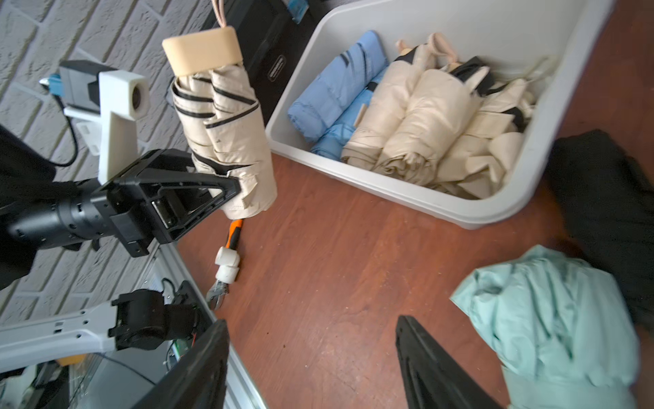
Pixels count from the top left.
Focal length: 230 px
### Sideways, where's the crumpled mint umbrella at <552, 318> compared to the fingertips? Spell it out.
Right: eighteen centimetres.

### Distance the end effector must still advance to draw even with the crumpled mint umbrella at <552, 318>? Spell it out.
Six centimetres.

